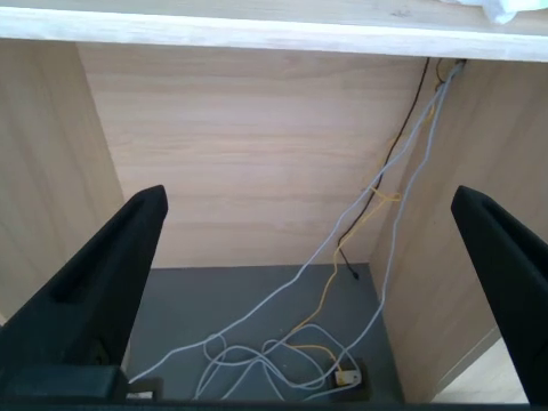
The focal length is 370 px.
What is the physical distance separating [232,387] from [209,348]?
119 mm

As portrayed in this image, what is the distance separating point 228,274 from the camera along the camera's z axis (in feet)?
3.91

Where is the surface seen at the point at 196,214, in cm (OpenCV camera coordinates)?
(-20.5, 2.5, 104.6)

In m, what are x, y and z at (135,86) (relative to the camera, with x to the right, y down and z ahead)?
(-0.275, -0.238, 0.783)

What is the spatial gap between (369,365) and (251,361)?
0.32 meters

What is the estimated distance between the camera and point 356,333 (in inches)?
42.72

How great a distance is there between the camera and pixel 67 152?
2.222 ft

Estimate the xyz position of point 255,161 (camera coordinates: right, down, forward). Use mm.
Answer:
(-43, -104, 934)

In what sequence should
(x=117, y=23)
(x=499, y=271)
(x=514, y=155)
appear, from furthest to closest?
(x=514, y=155), (x=117, y=23), (x=499, y=271)

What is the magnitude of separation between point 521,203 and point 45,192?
73.5cm

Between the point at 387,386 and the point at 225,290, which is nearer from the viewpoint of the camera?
the point at 387,386

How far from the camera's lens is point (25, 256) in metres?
0.55

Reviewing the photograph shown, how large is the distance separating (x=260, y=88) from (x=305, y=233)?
0.48 meters

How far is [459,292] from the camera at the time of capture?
0.75 metres

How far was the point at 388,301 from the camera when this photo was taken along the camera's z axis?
1.08 metres

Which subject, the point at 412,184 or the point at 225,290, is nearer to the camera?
the point at 412,184

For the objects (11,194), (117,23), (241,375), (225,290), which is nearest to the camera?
(117,23)

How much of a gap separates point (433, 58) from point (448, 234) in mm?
358

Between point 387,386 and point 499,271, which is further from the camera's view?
point 387,386

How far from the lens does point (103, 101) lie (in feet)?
2.63

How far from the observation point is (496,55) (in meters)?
0.26

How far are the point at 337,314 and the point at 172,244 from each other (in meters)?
0.52

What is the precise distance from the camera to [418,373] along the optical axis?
0.92m
